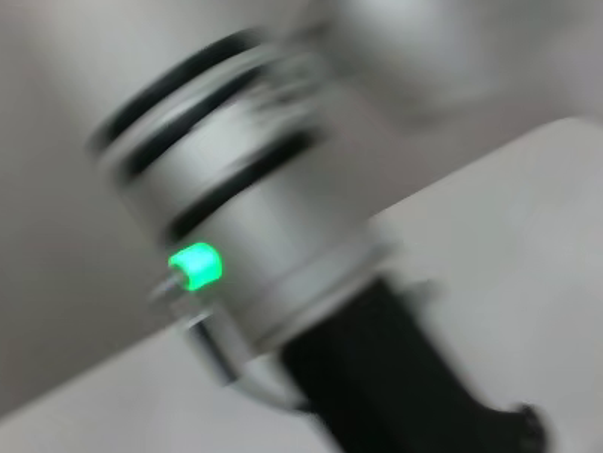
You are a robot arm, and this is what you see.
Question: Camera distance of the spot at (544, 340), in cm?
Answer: ~55.1 centimetres.

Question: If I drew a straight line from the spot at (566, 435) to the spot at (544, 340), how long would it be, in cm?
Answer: ~8.6 centimetres.

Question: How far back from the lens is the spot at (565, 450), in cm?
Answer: ~46.8 centimetres.

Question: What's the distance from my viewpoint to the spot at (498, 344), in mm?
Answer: ~568 millimetres.

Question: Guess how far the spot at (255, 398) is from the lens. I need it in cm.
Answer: ~60.6 centimetres.

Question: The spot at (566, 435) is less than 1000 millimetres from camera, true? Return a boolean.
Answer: True

